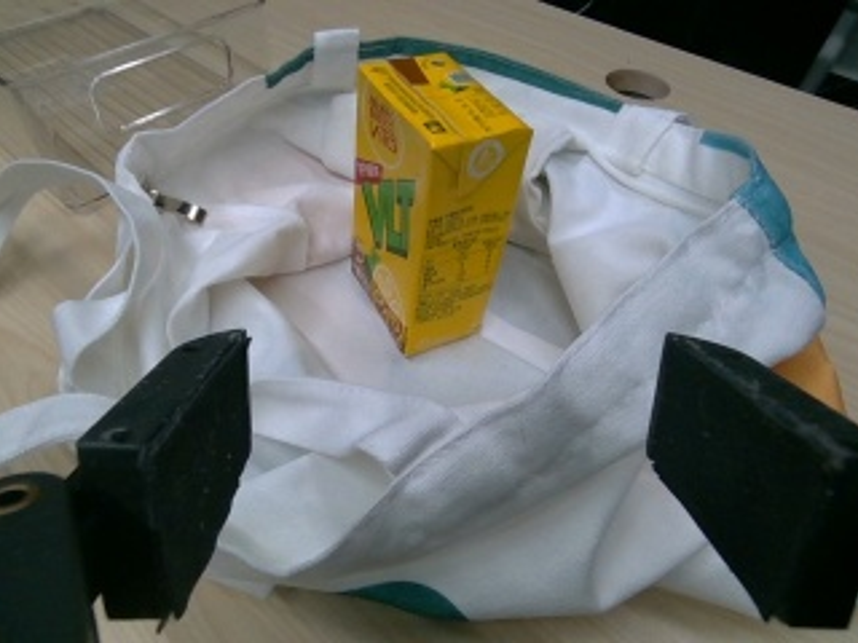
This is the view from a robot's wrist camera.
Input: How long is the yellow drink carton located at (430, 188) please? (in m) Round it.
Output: Looks like 0.12 m.
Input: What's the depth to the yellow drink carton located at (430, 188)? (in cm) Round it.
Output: Depth: 20 cm.
